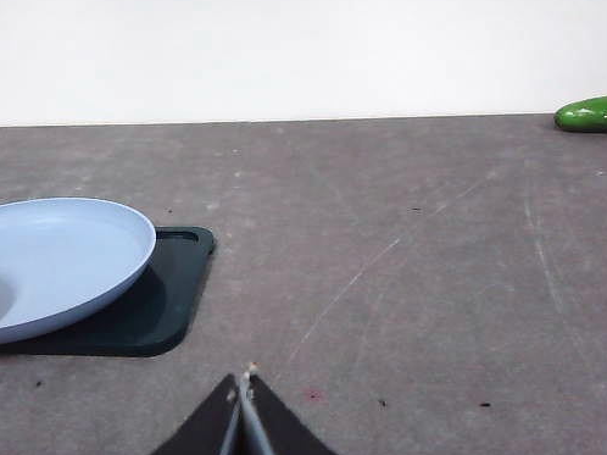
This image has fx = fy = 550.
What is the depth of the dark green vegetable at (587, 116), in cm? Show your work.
Physical size ≈ 3.8 cm
Endpoints: (587, 99), (587, 132)
Size in pixels = 132 − 99 = 33 px
Depth = focal length × physical size ÷ size in pixels = 550 × 3.8 ÷ 33 = 63.3 cm
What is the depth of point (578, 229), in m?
0.448
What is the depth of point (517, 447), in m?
0.268
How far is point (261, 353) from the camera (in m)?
0.339
